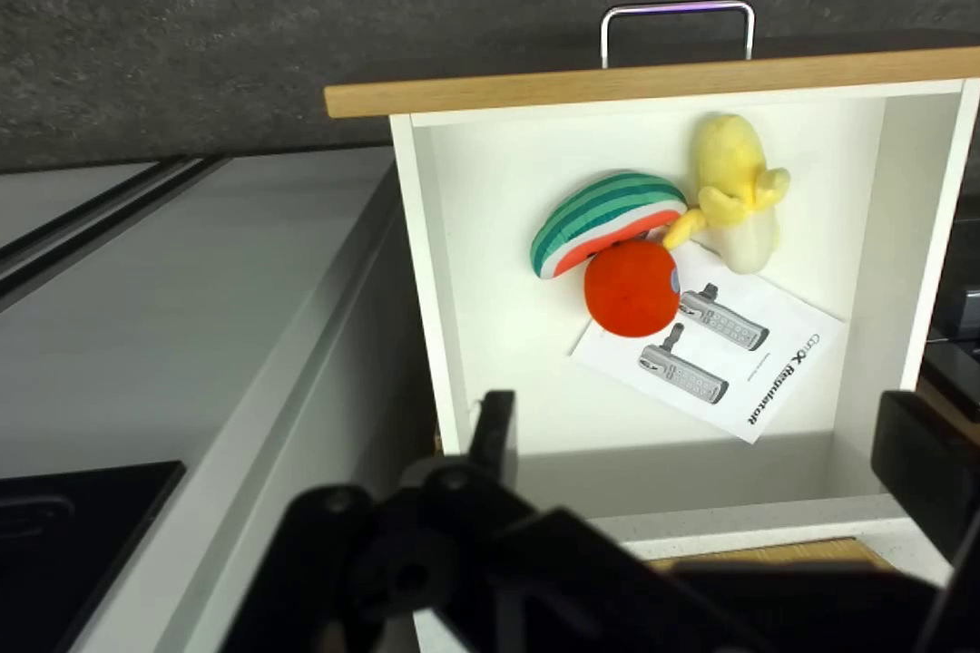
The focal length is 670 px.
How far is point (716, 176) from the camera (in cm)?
51.2
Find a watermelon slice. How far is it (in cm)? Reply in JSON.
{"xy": [607, 218], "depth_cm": 51.2}
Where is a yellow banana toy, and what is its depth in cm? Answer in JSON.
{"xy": [734, 172], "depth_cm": 50.5}
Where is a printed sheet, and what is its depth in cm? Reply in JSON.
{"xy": [752, 363], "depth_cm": 64.0}
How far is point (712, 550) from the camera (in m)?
0.525
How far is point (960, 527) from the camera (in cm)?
12.6
